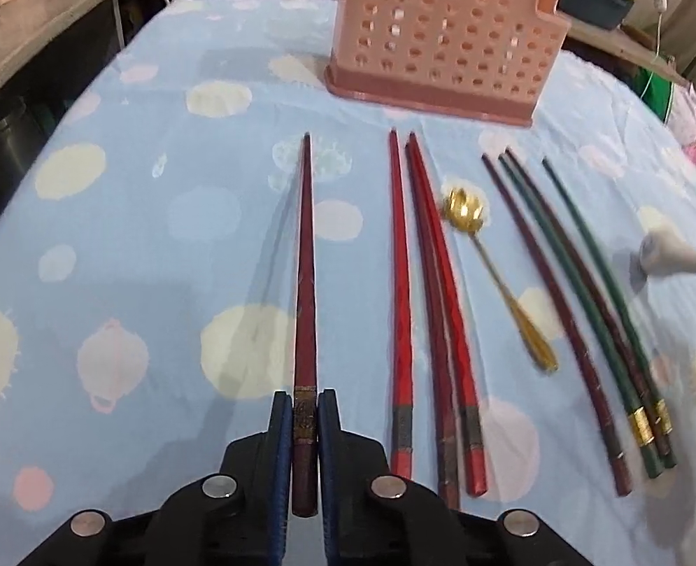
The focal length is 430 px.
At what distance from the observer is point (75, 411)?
0.487ft

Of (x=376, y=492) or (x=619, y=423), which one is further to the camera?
(x=619, y=423)

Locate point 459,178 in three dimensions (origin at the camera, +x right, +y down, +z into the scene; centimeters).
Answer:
(7.5, -7.0, 27.5)

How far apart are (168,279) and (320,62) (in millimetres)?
251

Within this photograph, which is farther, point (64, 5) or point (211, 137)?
point (64, 5)

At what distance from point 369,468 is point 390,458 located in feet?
0.283

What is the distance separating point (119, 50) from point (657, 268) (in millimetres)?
779

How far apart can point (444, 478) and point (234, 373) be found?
9.7 cm

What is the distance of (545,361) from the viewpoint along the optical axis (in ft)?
0.645

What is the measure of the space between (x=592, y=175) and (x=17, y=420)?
41.8 centimetres

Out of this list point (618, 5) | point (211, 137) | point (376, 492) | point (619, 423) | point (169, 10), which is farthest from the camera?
point (618, 5)

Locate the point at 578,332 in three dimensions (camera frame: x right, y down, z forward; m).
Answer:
(0.127, 0.026, 0.211)

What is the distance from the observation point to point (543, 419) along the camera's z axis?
0.183 m

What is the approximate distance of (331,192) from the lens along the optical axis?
24.6cm

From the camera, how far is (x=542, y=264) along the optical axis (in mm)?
239

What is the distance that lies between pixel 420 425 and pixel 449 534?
0.114 meters

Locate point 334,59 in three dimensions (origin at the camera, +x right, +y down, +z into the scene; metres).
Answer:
(-0.008, -0.177, 0.309)

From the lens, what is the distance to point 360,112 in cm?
30.1

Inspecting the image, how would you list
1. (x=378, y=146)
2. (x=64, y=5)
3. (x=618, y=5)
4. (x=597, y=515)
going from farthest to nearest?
(x=618, y=5) → (x=64, y=5) → (x=378, y=146) → (x=597, y=515)

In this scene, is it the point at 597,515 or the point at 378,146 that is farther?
the point at 378,146

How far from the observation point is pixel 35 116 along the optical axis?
474 mm

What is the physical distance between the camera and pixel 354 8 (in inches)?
10.15

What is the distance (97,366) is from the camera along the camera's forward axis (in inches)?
6.38
